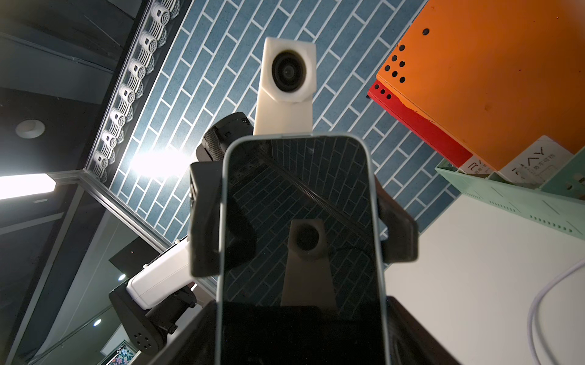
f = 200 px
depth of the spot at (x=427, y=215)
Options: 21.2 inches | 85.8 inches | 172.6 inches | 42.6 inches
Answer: 21.2 inches
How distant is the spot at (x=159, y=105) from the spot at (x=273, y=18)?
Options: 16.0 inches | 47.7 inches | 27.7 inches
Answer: 16.0 inches
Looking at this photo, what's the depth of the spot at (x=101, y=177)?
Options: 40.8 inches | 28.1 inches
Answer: 28.1 inches
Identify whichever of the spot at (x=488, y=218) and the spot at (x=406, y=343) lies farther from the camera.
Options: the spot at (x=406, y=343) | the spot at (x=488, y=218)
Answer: the spot at (x=488, y=218)
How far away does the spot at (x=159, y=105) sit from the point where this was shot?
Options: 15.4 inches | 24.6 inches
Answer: 24.6 inches
